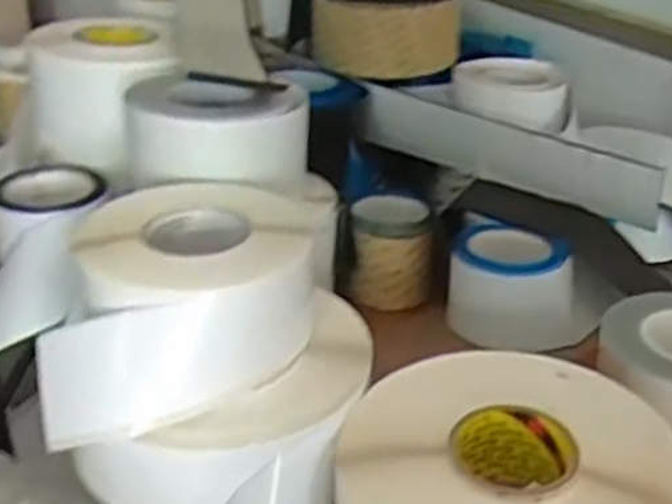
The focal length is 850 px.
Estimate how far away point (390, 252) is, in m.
0.818
